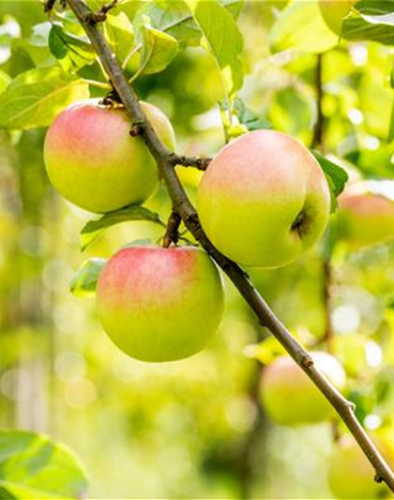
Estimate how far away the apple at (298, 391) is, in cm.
179.3
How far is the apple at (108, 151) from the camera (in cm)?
142.5
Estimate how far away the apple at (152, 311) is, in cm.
139.6
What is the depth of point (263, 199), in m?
1.361
